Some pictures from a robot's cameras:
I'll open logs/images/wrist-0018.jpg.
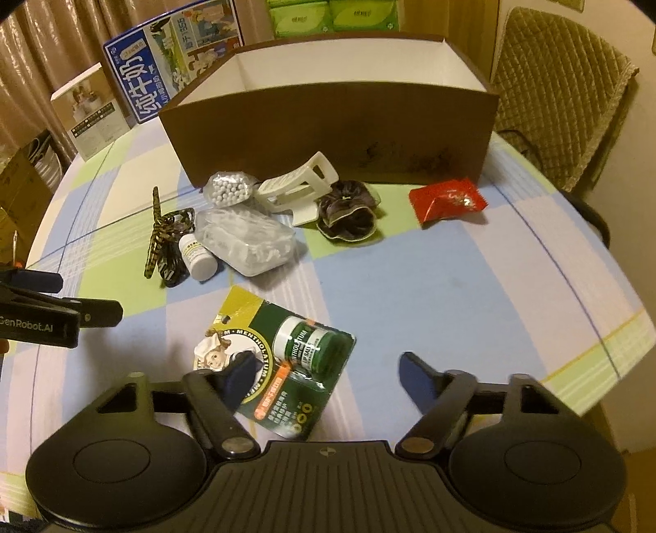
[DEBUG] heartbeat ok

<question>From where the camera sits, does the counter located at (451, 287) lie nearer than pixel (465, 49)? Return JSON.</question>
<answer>{"estimate": true}</answer>
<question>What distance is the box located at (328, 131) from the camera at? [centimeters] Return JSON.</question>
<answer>{"estimate_cm": 26.9}</answer>
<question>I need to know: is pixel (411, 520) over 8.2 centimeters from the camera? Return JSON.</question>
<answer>{"estimate": false}</answer>
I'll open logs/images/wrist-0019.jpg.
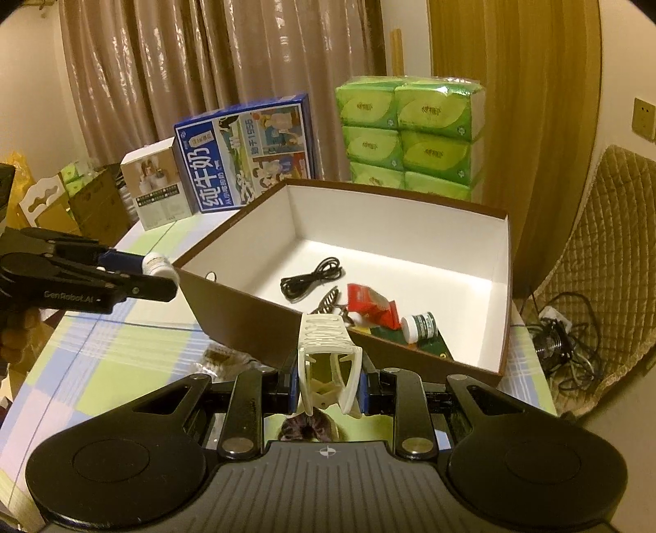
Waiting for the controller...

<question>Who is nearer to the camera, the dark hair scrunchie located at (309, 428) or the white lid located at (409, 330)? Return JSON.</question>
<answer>{"estimate": "dark hair scrunchie"}</answer>
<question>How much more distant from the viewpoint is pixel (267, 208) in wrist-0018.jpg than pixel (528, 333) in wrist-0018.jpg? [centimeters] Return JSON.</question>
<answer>{"estimate_cm": 9.7}</answer>
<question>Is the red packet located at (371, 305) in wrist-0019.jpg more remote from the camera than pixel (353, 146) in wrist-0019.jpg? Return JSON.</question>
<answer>{"estimate": false}</answer>
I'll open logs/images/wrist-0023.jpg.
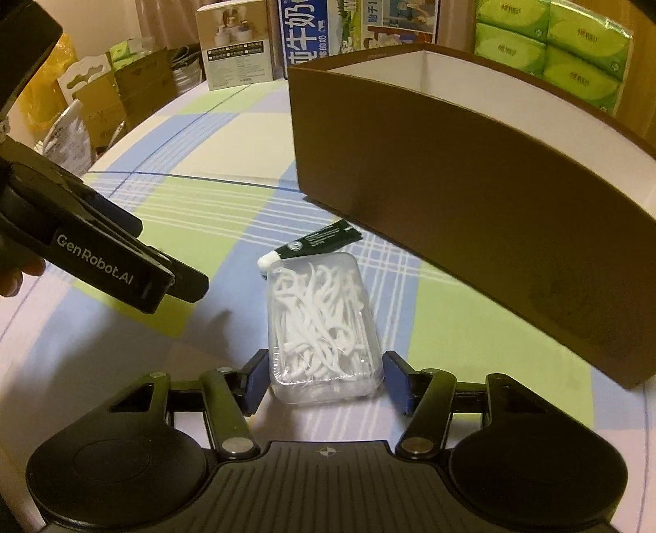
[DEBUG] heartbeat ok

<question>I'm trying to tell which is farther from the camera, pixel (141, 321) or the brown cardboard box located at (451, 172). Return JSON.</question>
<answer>{"estimate": "pixel (141, 321)"}</answer>
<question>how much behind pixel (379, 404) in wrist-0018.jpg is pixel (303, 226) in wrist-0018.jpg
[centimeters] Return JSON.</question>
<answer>{"estimate_cm": 9.9}</answer>
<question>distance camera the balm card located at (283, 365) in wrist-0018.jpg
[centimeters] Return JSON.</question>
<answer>{"estimate_cm": 22.0}</answer>
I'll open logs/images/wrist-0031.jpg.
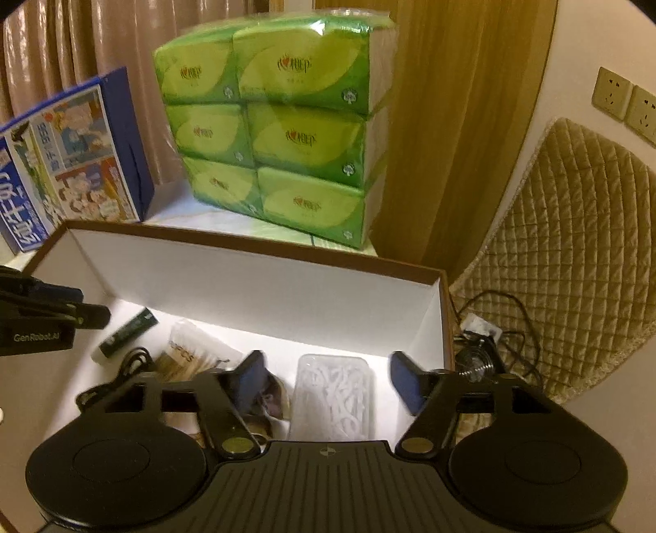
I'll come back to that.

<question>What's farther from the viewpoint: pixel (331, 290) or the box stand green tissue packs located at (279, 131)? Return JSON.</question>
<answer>{"estimate": "box stand green tissue packs located at (279, 131)"}</answer>
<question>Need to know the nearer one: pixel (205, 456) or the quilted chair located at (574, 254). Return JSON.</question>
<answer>{"estimate": "pixel (205, 456)"}</answer>
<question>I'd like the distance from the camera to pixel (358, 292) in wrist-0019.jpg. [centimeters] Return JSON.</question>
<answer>{"estimate_cm": 36.8}</answer>
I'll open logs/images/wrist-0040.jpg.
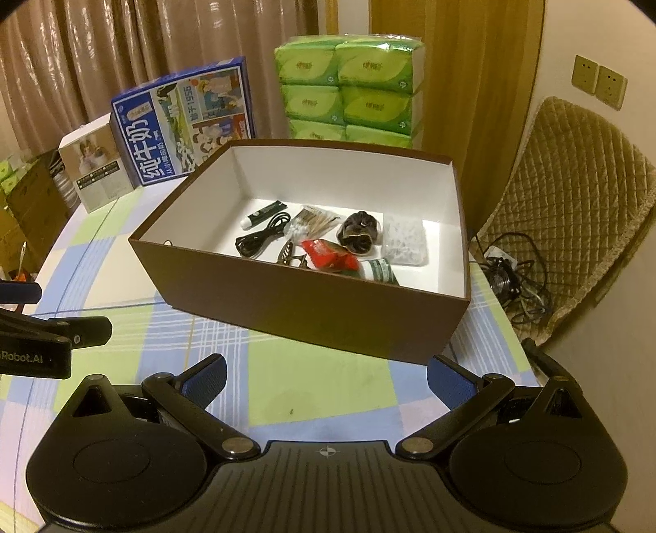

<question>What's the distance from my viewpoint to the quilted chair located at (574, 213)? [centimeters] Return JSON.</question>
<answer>{"estimate_cm": 53.9}</answer>
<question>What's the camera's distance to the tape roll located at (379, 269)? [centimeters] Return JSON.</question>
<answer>{"estimate_cm": 35.8}</answer>
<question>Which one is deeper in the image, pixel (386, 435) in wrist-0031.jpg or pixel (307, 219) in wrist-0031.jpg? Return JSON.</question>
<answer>{"estimate": "pixel (307, 219) in wrist-0031.jpg"}</answer>
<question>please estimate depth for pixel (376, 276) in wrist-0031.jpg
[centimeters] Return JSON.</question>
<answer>{"estimate_cm": 19.4}</answer>
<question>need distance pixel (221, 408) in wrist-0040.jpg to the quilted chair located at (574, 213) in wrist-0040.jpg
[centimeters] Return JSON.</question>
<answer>{"estimate_cm": 79.7}</answer>
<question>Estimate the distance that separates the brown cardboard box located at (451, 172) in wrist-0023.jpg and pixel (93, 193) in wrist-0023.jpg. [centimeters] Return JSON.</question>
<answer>{"estimate_cm": 23.2}</answer>
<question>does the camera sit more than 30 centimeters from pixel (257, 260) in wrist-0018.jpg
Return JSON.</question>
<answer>{"estimate": false}</answer>
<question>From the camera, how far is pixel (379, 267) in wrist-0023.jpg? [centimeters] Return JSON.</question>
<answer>{"estimate_cm": 22.1}</answer>
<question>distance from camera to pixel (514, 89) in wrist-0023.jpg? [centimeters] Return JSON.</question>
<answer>{"estimate_cm": 25.7}</answer>
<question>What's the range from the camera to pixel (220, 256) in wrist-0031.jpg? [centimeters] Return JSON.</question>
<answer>{"estimate_cm": 21.0}</answer>
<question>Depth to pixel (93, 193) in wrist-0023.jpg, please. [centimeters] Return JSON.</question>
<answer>{"estimate_cm": 15.8}</answer>
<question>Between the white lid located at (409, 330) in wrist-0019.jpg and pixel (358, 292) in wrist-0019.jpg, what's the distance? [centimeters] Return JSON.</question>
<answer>{"estimate_cm": 7.8}</answer>
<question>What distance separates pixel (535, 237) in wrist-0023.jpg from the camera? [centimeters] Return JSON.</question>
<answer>{"estimate_cm": 14.4}</answer>
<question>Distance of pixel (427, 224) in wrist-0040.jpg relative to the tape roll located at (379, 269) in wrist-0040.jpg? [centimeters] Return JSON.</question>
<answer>{"estimate_cm": 15.0}</answer>
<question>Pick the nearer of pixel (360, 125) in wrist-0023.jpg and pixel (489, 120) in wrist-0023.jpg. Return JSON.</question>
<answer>{"estimate": "pixel (489, 120) in wrist-0023.jpg"}</answer>
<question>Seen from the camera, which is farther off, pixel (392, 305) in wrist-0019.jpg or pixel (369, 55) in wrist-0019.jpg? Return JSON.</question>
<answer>{"estimate": "pixel (369, 55) in wrist-0019.jpg"}</answer>
